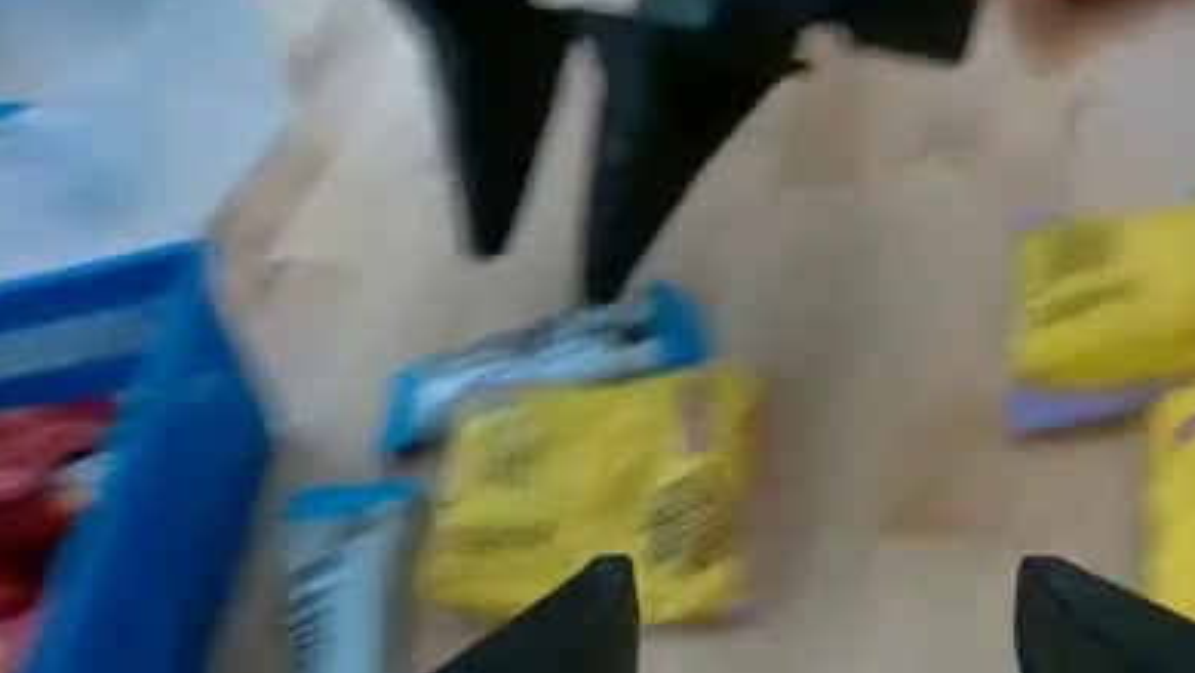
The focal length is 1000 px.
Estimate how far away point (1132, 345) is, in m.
0.223
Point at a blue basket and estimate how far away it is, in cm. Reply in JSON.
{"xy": [105, 327], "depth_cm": 26.5}
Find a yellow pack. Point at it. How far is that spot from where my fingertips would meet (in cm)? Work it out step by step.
Where the fingertips would meet: at (832, 598), depth ~ 11.0 cm
Yellow pack: at (591, 471), depth ~ 23.0 cm
Forward = object depth - fingertip depth = 23.0 - 11.0 = 12.0 cm
Right of the fingertips ~ -4.4 cm
Down from the fingertips ~ -0.8 cm
Straight-line distance = sqrt(forward**2 + right**2 + down**2) = sqrt(12.0**2 + (-4.4)**2 + (-0.8)**2) = 12.8 cm
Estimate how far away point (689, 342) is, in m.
0.266
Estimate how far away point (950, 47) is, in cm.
21.4
